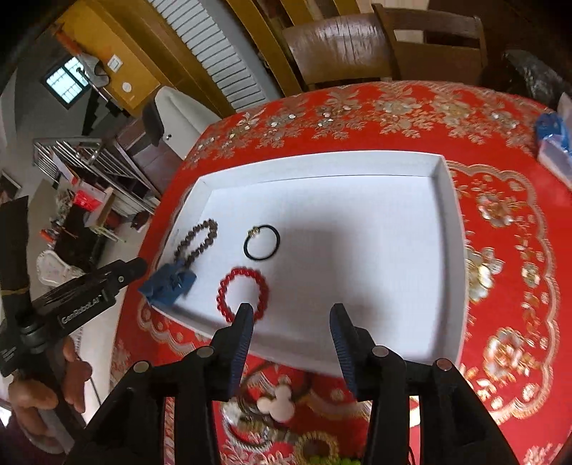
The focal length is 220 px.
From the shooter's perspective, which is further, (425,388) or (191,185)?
(191,185)

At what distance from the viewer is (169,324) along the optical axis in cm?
26.1

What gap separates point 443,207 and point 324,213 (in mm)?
129

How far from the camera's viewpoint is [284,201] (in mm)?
262

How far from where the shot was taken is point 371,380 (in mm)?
66

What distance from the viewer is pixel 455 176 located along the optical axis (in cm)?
18.8

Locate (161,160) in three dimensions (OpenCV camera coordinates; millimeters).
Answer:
(-551, -403, 777)

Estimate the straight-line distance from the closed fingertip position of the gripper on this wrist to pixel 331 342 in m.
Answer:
0.070

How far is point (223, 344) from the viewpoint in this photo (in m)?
0.084

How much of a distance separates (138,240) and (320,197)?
2.346 meters

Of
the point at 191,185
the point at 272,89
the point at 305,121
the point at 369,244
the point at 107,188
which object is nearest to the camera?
the point at 369,244

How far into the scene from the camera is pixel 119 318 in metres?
0.324

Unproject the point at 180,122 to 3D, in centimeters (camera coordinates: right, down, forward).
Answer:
(-39.3, -47.7, 62.8)

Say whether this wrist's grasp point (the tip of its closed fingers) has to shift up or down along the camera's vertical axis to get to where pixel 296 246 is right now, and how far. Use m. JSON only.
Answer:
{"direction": "up", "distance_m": 0.044}

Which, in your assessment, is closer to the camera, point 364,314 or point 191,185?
point 364,314

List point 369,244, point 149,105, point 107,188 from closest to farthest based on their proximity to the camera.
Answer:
1. point 369,244
2. point 149,105
3. point 107,188

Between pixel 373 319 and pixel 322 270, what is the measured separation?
6.6cm

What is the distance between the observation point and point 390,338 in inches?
6.21

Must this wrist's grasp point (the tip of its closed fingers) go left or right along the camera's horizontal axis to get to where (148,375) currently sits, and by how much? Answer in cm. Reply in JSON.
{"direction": "left", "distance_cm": 5.2}

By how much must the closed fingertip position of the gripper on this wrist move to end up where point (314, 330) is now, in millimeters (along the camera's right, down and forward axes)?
(22, 31, 56)

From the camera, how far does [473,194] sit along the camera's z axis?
0.172 metres

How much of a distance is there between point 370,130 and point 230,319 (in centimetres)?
30.8

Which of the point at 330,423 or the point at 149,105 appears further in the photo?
the point at 149,105

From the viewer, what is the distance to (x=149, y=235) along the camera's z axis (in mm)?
380

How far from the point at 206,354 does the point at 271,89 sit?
45.67 inches

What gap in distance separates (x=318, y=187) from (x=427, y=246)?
139 millimetres

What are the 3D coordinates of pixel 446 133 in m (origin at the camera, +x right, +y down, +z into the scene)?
(0.219, -0.167, 0.213)
